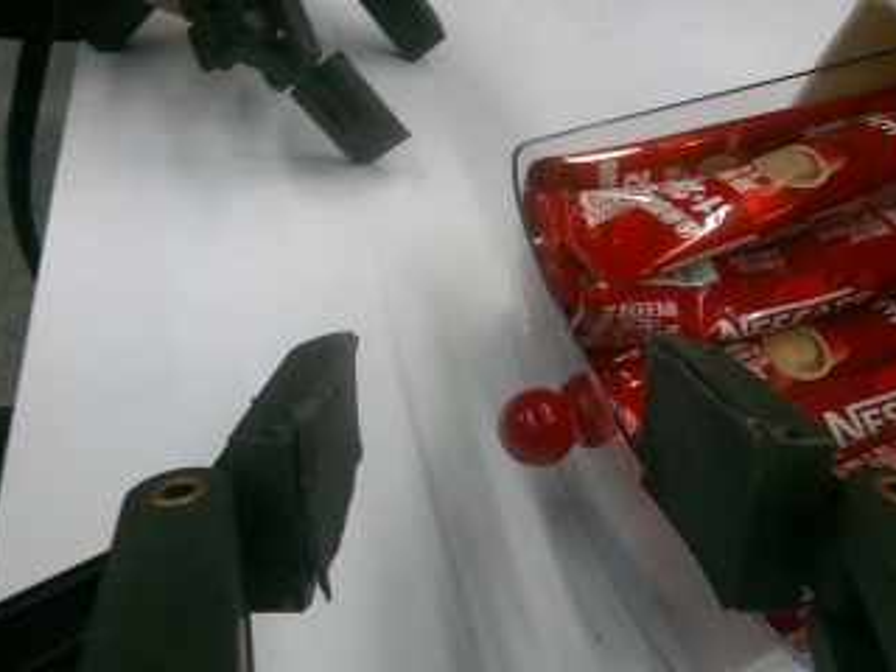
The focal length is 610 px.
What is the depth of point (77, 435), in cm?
15.5
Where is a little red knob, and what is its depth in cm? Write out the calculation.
Position in the image: (539, 432)
Endpoints: (499, 428), (572, 428)
Size in pixels = 572 - 499 = 73 px
True size ≈ 1.7 cm
Depth = focal length * true size / size in pixels = 610 * 1.7 / 73 = 14.2 cm
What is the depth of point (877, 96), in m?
0.154
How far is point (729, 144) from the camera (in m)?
0.152
